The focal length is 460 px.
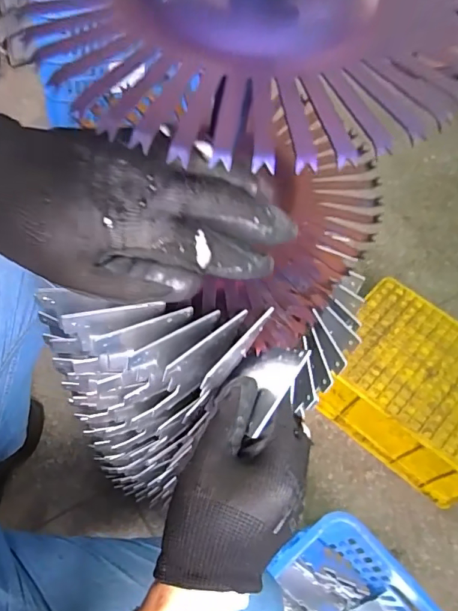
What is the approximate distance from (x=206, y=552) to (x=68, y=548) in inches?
12.08

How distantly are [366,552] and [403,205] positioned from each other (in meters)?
0.91

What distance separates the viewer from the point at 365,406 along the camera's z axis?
925 mm

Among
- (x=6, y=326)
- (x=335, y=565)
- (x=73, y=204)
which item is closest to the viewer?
(x=73, y=204)

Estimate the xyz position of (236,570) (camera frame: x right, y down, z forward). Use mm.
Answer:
(4, 161, 259)

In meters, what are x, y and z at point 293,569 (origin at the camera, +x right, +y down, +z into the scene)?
(0.094, 0.397, 0.655)

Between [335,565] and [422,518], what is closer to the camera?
[335,565]

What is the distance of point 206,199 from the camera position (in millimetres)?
269

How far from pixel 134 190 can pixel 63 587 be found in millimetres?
416

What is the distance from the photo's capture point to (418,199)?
4.277ft

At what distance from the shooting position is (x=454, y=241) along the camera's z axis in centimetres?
124.0

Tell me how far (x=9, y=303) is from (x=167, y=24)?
1.506 ft

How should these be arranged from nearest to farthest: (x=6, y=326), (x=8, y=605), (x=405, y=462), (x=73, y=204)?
(x=73, y=204), (x=8, y=605), (x=6, y=326), (x=405, y=462)

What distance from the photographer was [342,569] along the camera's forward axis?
2.296 ft

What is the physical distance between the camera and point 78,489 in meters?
0.82

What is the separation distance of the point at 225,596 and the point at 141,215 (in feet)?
0.80

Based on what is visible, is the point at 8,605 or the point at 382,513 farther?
the point at 382,513

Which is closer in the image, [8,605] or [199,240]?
[199,240]

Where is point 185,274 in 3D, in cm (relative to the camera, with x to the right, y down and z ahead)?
(-2.8, -1.6, 27.7)

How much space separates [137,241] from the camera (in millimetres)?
254

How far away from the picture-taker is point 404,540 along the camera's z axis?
86.7 cm

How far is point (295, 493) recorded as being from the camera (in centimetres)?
28.2

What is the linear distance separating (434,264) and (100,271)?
1090 mm
